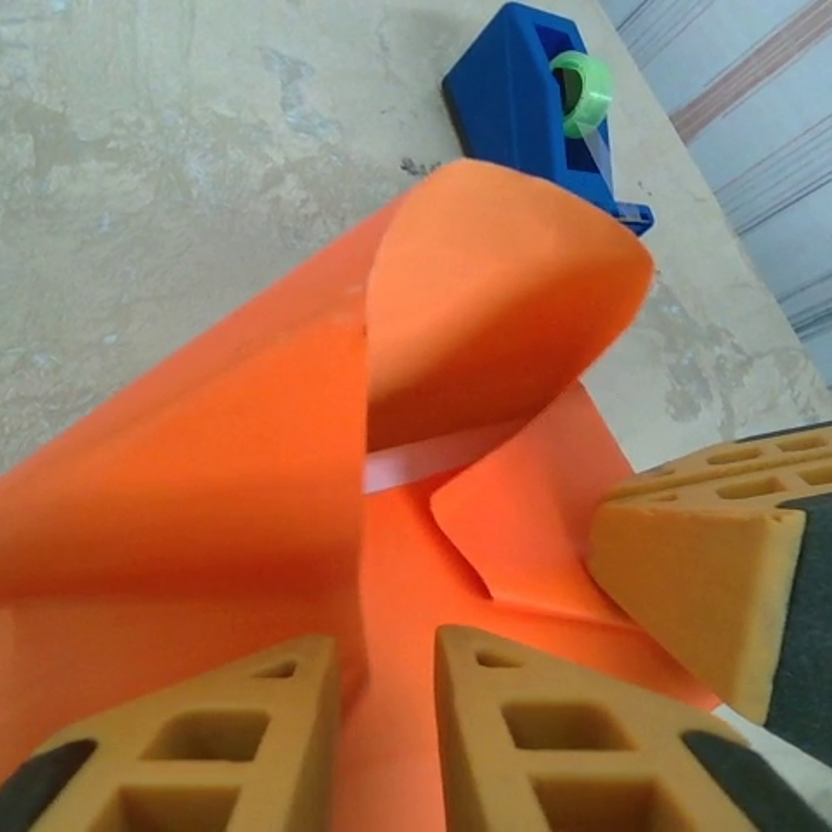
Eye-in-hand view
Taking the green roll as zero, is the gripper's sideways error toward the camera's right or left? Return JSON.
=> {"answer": "left"}
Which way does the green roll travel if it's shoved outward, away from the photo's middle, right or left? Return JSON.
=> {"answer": "right"}
